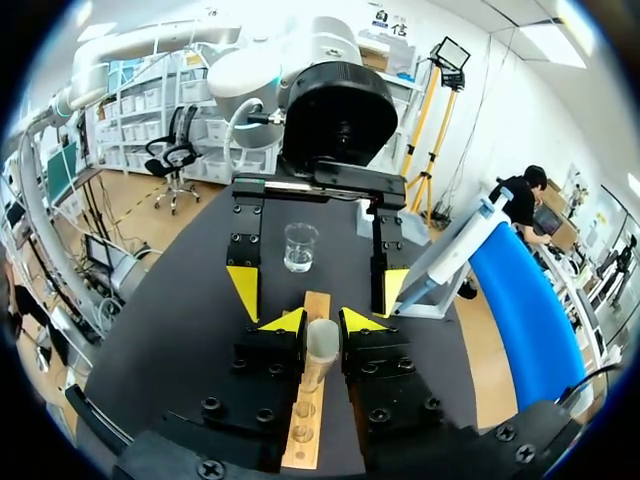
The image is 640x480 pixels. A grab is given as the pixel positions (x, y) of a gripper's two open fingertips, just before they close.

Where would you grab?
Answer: [[279, 242], [320, 247]]

